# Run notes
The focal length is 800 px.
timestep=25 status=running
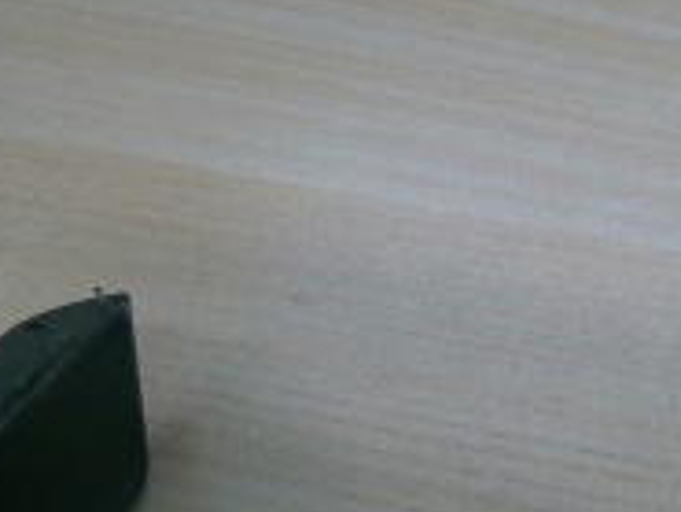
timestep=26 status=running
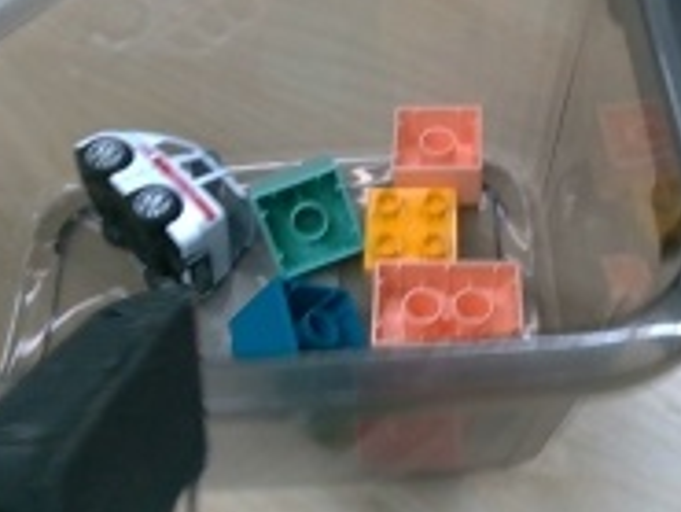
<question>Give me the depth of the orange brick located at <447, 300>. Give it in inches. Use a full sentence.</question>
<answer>The orange brick located at <447, 300> sits 10.4 in from the camera.</answer>
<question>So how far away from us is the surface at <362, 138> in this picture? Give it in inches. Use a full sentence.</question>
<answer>The camera's distance to the surface at <362, 138> comes out to 12.5 in.</answer>
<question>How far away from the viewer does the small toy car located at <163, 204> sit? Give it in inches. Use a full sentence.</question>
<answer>Looking through the camera, the small toy car located at <163, 204> is about 10.4 in away.</answer>
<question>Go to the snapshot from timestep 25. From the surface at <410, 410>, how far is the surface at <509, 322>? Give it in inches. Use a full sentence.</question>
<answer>The distance from the surface at <410, 410> to the surface at <509, 322> is 0.7 in.</answer>
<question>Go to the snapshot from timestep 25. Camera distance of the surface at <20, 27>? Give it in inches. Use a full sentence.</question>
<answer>The distance from the camera to the surface at <20, 27> is 5.5 in.</answer>
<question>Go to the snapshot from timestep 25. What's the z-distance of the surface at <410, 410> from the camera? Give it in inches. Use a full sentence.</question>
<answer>The estimated depth of the surface at <410, 410> from the camera is 4.0 in.</answer>
